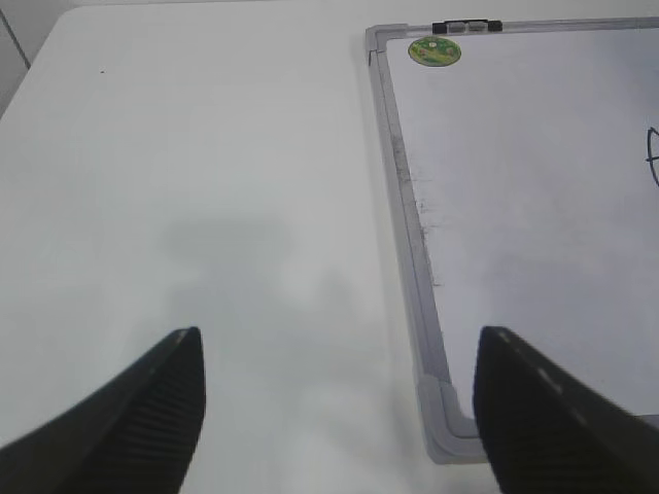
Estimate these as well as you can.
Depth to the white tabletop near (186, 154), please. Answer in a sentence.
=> Relative to the camera, the white tabletop near (186, 154) sits at a depth of 44.6 cm.
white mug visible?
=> no
